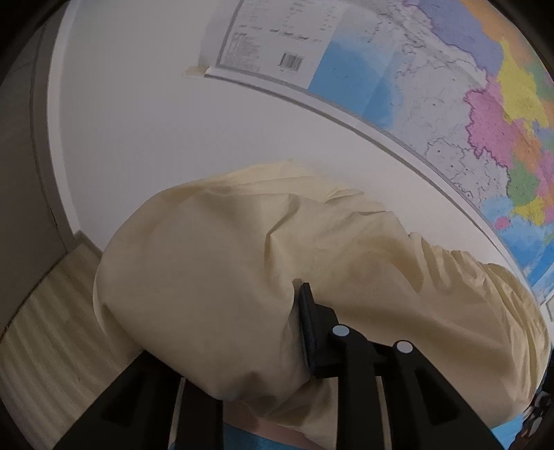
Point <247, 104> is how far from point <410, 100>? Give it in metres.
approx. 0.210 metres
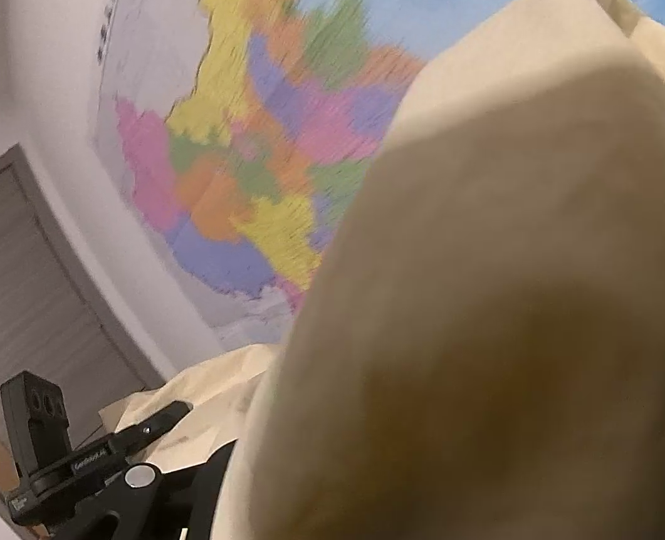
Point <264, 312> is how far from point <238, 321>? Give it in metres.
approx. 0.108 metres
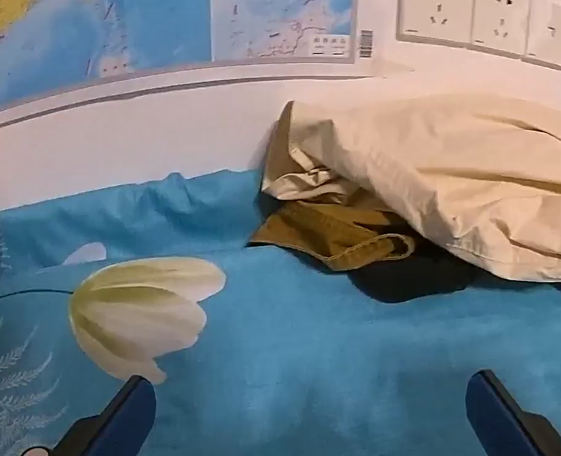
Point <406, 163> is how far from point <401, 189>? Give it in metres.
approx. 0.021 metres
